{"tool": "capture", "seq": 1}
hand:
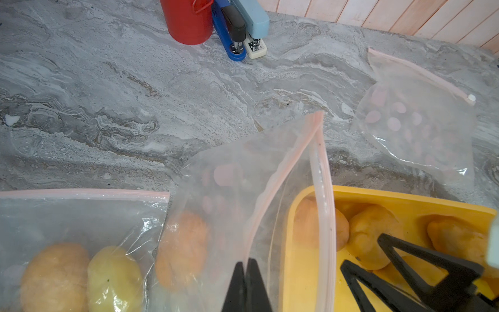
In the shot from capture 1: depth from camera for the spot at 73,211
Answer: Roughly 265 mm.
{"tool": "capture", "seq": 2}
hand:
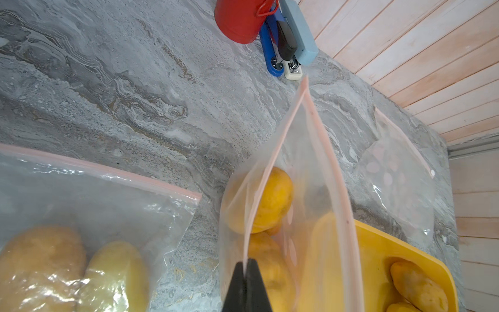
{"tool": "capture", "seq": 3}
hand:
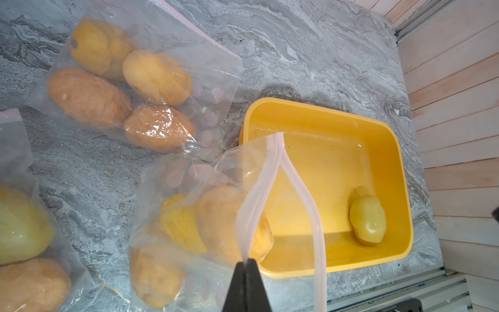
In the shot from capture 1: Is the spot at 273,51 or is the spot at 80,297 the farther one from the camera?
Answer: The spot at 273,51 is farther.
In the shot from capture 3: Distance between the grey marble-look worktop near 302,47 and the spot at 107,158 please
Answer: approx 441 mm
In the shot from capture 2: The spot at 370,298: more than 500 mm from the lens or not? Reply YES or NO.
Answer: NO
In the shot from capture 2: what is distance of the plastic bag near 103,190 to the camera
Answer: 223 mm.
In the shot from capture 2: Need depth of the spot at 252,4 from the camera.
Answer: Its depth is about 298 mm.
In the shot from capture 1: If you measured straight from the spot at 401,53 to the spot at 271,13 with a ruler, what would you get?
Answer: approx 306 mm
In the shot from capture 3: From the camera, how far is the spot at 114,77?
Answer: Depth: 240 mm.
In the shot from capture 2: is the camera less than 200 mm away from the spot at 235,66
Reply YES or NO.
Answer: NO
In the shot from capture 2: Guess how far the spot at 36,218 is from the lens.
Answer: Its depth is about 194 mm.
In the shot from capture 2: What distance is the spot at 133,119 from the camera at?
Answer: 256 mm from the camera.
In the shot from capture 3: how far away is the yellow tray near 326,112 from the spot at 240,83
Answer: ~168 mm
